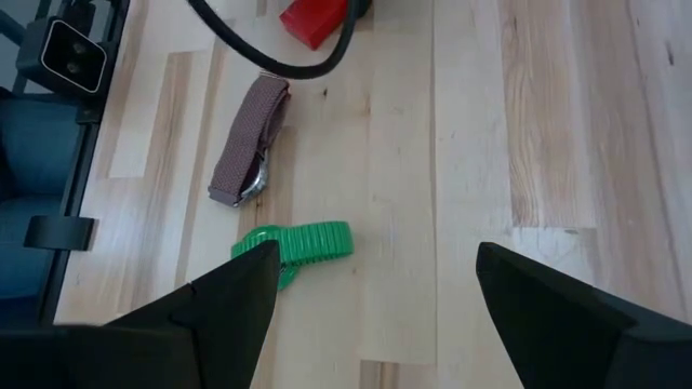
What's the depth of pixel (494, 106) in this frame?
22.5 centimeters
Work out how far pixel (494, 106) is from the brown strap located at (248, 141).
16.2 centimeters
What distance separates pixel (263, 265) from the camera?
9.0 centimeters
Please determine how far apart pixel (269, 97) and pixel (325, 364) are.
17.3 centimeters
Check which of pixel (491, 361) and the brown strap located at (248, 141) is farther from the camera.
the brown strap located at (248, 141)
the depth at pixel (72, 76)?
27.2 centimeters
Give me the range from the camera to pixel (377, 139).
23.7 centimeters
